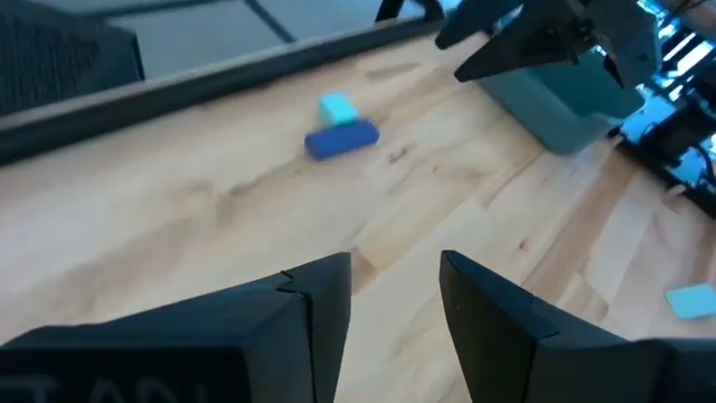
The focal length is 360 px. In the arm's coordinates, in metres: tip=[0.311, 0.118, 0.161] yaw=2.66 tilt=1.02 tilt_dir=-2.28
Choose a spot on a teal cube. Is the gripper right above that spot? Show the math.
Teal cube: pixel (339, 112)
Going straight down, the gripper lands at: (291, 375)
Error right in the picture ≈ 0.017 m
Error up in the picture ≈ 0.244 m
Picture right, in the arm's axes = (cos(yaw), sin(yaw)) = (cos(2.66), sin(2.66)) = (-0.886, 0.463)
Picture up, in the arm's axes = (-sin(yaw), cos(yaw)) = (-0.463, -0.886)
Move = error right × picture right + error up × picture up = 0.017 × (-0.886, 0.463) + 0.244 × (-0.463, -0.886) = (-0.128, -0.208) m
Target = tip + move = (0.311, 0.118) + (-0.128, -0.208) = (0.183, -0.090) m
Distance to move = √((-0.128)² + (-0.208)²) = 0.244 m
Lined up (within 0.02 m)? 0.244 ≥ 0.02, so no
